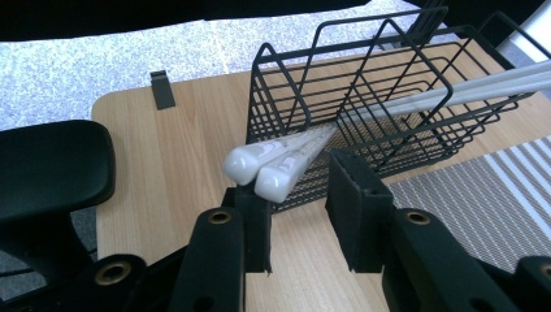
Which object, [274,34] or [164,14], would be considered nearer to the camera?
[164,14]

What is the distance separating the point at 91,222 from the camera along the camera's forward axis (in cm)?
81.6

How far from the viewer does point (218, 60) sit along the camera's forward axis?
1.253m

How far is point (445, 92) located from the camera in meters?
0.235

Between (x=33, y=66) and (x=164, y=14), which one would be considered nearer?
(x=164, y=14)

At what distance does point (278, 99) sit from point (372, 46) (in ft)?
0.404

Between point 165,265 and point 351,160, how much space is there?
63 mm

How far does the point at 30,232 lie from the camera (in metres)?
0.287

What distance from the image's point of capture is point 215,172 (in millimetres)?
287

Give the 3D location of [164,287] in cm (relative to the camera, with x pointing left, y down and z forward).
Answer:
(2.5, 2.9, 6.2)

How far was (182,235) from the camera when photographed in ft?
0.824

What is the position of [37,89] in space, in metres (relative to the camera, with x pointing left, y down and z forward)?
(0.902, -0.252, 1.062)

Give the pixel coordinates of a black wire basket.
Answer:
[390, 111]

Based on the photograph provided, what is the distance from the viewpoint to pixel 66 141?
0.856 feet

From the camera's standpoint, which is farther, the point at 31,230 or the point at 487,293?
the point at 31,230

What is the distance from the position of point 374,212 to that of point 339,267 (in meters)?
0.200

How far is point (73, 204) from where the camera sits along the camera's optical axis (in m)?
0.238

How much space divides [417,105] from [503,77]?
2.41 inches
